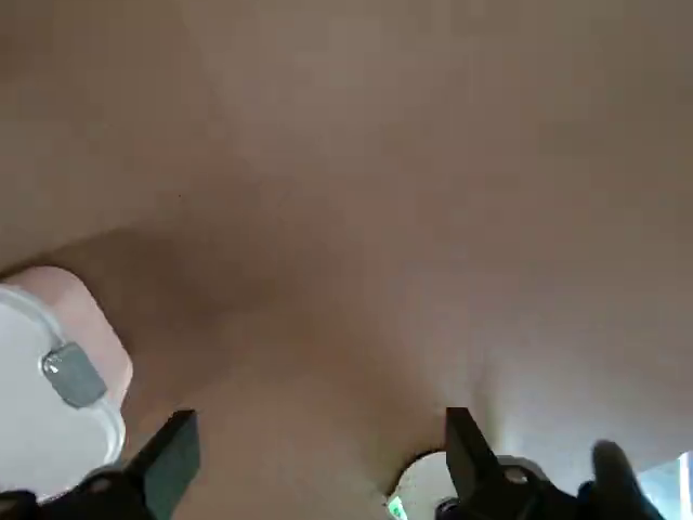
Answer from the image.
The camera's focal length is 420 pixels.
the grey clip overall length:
70 millimeters
